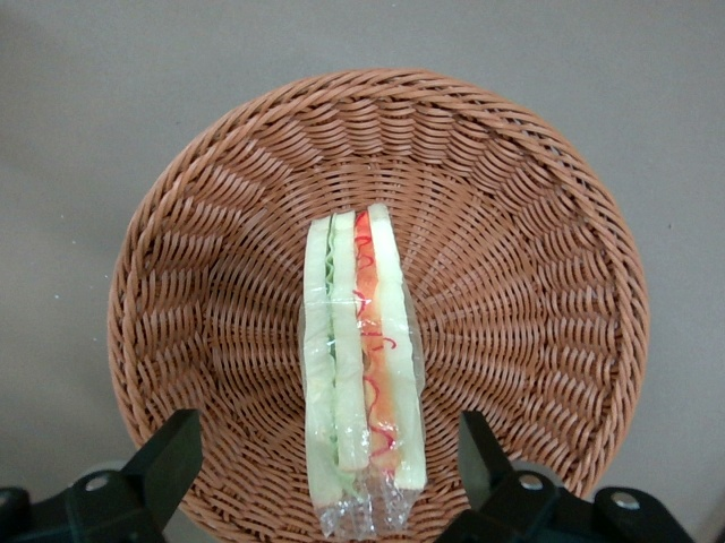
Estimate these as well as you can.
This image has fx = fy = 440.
Q1. Should a person facing the camera turn right to look at the basket at (544,294)?
A. yes
B. no
A1. B

Q2. Which half, bottom or top, does the basket at (544,294) occupy after the frame is given a three-quarter turn clockwise?
A. top
B. bottom
A2. A

